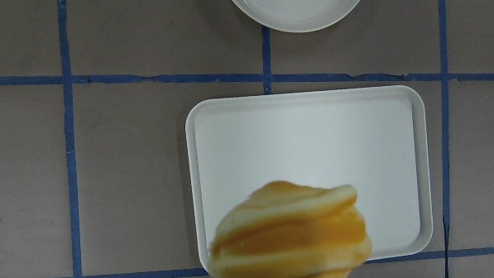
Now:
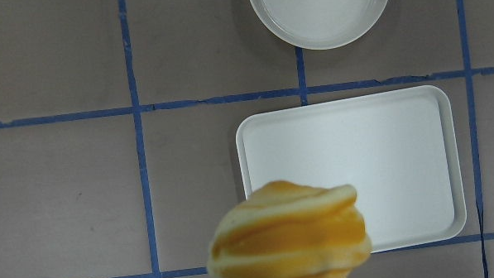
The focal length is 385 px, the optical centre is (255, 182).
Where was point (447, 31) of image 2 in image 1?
[426, 29]
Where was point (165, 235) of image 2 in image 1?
[93, 232]
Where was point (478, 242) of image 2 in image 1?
[442, 259]
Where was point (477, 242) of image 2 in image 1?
[441, 260]
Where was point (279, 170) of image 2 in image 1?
[233, 166]
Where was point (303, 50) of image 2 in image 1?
[270, 32]
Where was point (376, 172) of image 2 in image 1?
[341, 176]
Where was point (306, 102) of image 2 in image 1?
[270, 91]
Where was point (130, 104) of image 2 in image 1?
[60, 73]
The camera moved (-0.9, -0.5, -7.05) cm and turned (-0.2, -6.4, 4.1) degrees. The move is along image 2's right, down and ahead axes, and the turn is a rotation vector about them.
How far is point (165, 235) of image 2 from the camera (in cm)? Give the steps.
Match in image 1: (93, 232)
Lens distortion: small
With the camera's turn undone = (93, 232) rotated by (0.2, 6.4, -4.1) degrees = (145, 238)
Disparity in x = 145 − 165 = -20 px
Pixels from centre = 145 − 255 = -110 px
Depth = (focal length × move right − pixels from centre × move ahead) / disparity = (385 × (-0.9) − (-110) × (-7.05)) / (-20) = (-346.5 − 775.5) / (-20) = -1122 / (-20) = 56.1 cm
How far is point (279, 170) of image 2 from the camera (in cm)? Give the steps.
Match in image 1: (233, 166)
Lens distortion: small
With the camera's turn undone = (233, 166) rotated by (0.2, 6.4, -4.1) degrees = (275, 165)
Disparity in y = 165 − 170 = -5 px, too small to triangulate
Depth ≈ 54.9 cm
